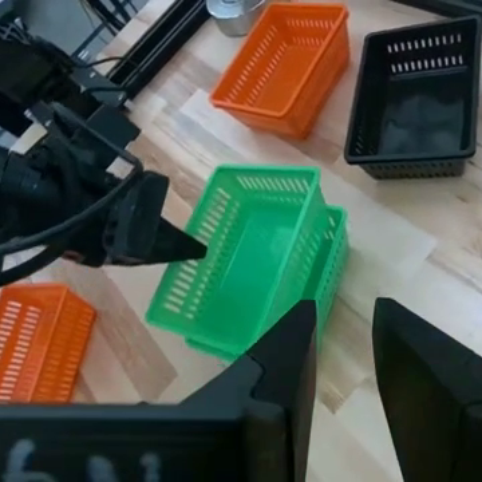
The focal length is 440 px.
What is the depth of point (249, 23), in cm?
62.7
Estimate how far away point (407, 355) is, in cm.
8.3
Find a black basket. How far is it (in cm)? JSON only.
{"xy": [411, 133], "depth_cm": 44.8}
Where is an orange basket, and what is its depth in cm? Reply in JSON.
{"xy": [289, 64], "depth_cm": 55.3}
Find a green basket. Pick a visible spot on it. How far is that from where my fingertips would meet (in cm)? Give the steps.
Where the fingertips would meet: at (346, 319), depth ~ 10.9 cm
Green basket: at (226, 293), depth ~ 42.0 cm
Ahead = object depth - fingertip depth = 42.0 - 10.9 = 31.1 cm
Right of the fingertips ~ -8.5 cm
Down from the fingertips ~ 2.9 cm
Total distance = sqrt(ahead**2 + right**2 + down**2) = sqrt(31.1**2 + (-8.5)**2 + 2.9**2) = 32.4 cm
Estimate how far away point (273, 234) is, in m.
0.43
